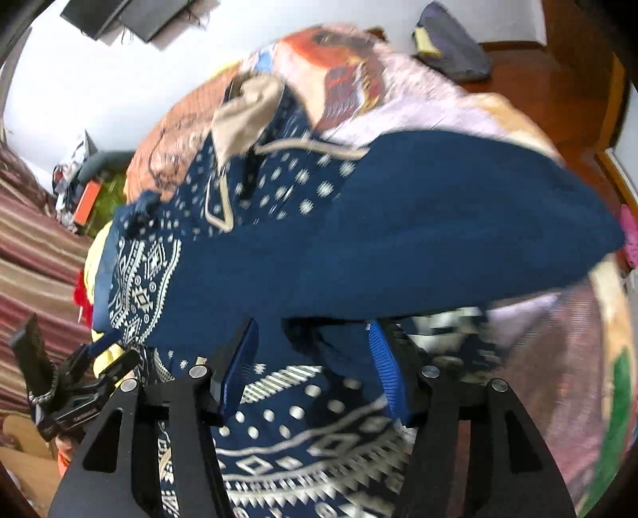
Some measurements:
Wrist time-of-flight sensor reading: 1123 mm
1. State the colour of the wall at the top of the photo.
White.
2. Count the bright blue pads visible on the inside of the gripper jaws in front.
There are two bright blue pads.
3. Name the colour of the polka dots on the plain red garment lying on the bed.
The garment is navy blue with white patterns, not plain red.
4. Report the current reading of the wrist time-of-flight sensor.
The wrist time-of-flight sensor reads 1123 mm.
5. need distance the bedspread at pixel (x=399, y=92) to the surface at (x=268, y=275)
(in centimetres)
~30.0 centimetres
